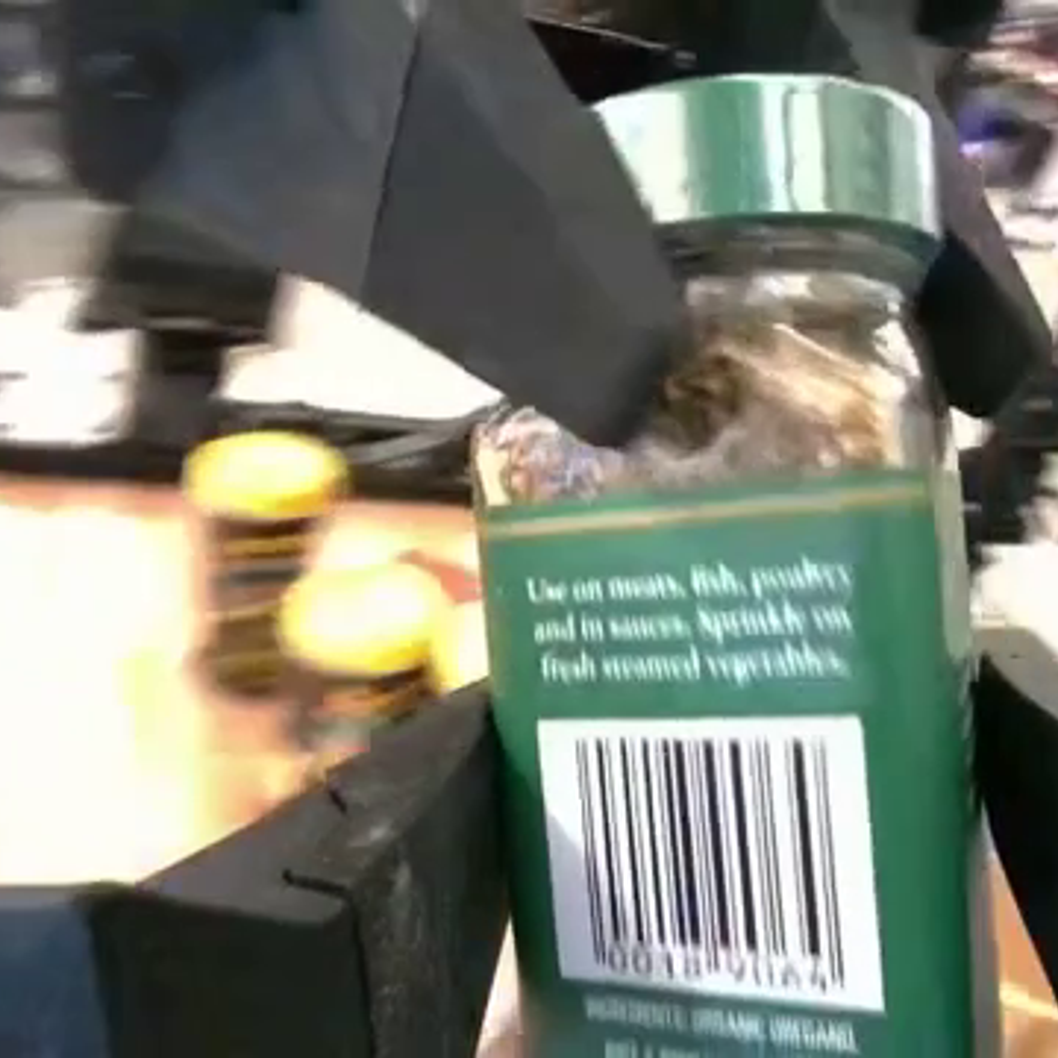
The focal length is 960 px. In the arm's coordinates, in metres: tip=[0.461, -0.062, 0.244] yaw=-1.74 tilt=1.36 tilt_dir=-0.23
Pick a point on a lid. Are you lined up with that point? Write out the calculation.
Lid: pixel (777, 154)
Where the gripper would land, going straight down: (747, 702)
Error right in the picture ≈ -0.016 m, after correcting for the viewing angle (in raw pixels, the point is right of the landing spot)
Error up in the picture ≈ 0.001 m
Picture right, in the arm's axes = (cos(yaw), sin(yaw)) = (cos(-1.74), sin(-1.74)) = (-0.168, -0.986)
Picture up, in the arm's axes = (-sin(yaw), cos(yaw)) = (0.986, -0.168)
Move = error right × picture right + error up × picture up = -0.016 × (-0.168, -0.986) + 0.001 × (0.986, -0.168) = (0.004, 0.016) m
New position = tip + move = (0.461, -0.062) + (0.004, 0.016) = (0.465, -0.046) m
Distance to move = √(0.004² + 0.016²) = 0.016 m
Lined up (within 0.02 m)? 0.016 < 0.02, so yes
